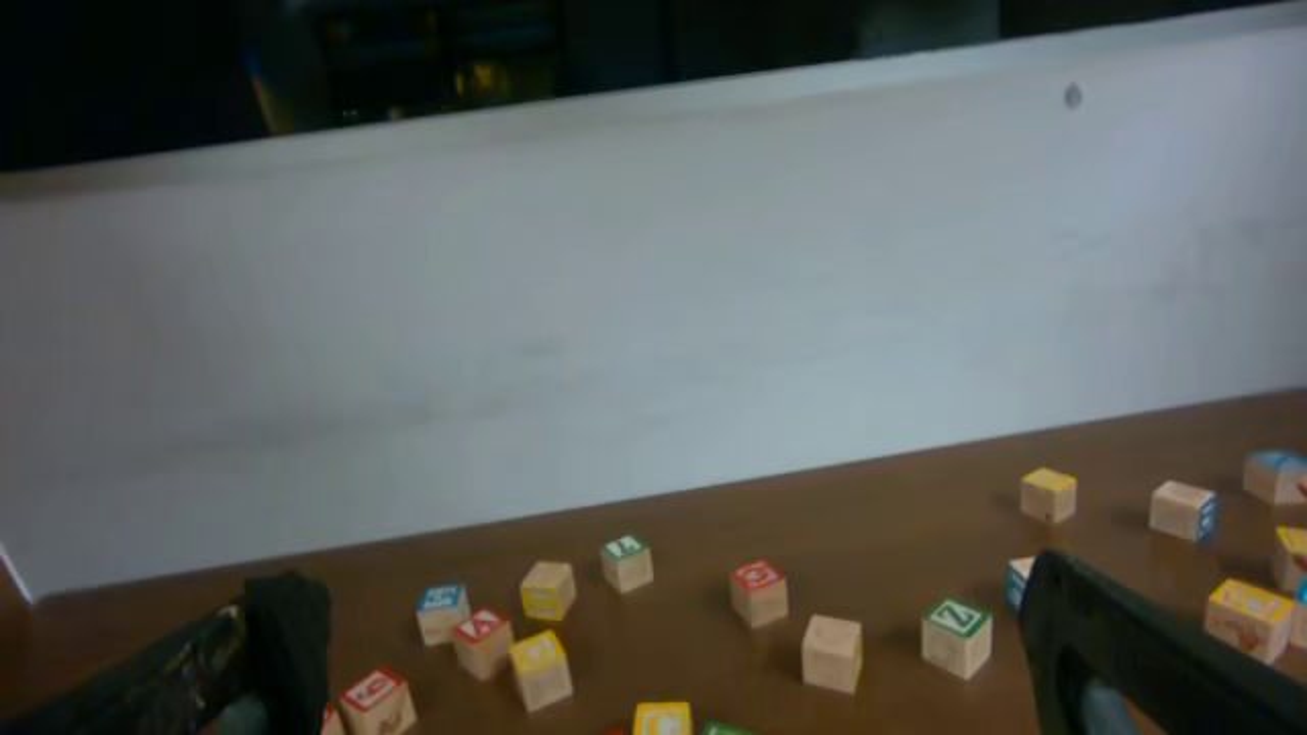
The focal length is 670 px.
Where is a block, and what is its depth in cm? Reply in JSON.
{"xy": [954, 623], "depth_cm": 40.2}
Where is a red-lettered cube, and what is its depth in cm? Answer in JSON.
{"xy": [482, 633], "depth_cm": 45.1}
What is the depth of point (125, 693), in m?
0.06
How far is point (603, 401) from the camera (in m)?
0.64
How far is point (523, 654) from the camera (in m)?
0.42
